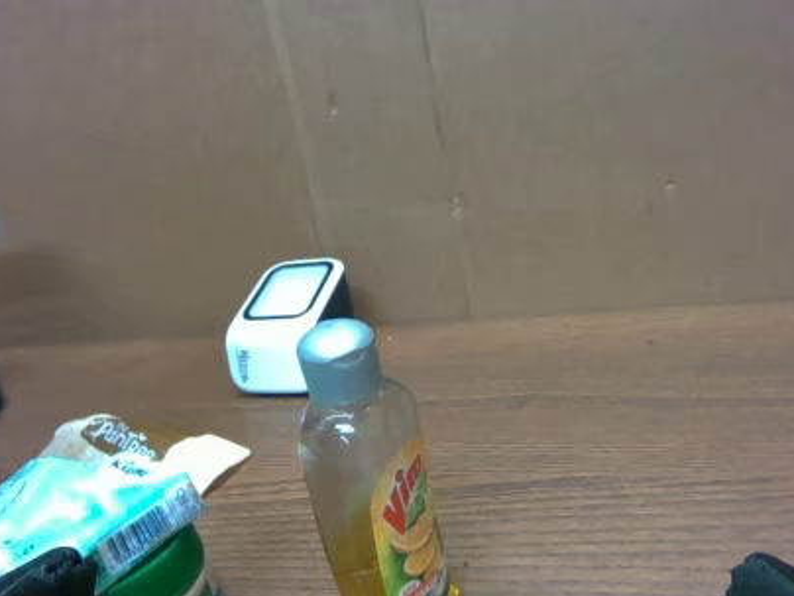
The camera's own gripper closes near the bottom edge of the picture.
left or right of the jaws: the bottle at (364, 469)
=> left
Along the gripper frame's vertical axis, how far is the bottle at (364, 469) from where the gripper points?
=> 7.7 cm down
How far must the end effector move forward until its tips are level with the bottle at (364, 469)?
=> ~13.9 cm
